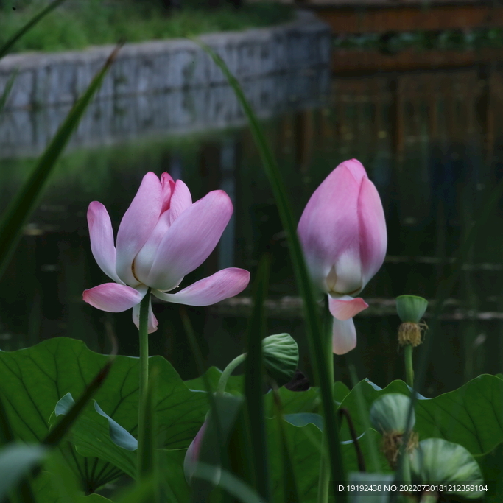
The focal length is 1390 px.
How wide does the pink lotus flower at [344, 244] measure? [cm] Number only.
8
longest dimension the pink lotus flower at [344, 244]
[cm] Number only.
18
